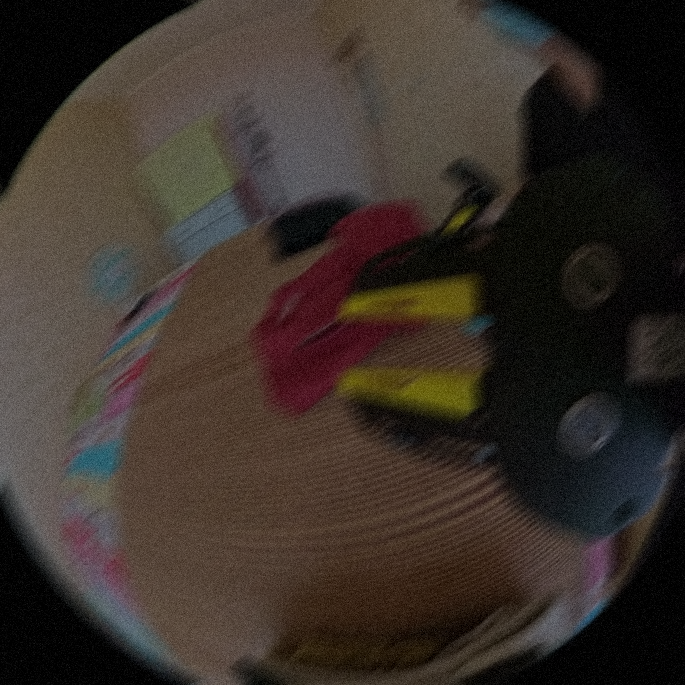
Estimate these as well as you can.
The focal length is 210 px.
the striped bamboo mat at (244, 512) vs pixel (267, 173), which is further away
pixel (267, 173)

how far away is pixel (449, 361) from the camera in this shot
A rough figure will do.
roughly 28 centimeters

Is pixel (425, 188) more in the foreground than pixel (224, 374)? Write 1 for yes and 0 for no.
0

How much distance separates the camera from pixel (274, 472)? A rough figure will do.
roughly 25 centimeters

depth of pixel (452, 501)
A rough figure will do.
roughly 17 centimeters

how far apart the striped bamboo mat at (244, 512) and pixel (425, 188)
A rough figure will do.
roughly 196 centimeters

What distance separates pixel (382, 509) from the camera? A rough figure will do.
roughly 19 centimeters

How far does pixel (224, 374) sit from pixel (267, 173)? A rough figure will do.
roughly 258 centimeters

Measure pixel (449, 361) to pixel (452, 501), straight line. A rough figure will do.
roughly 19 centimeters

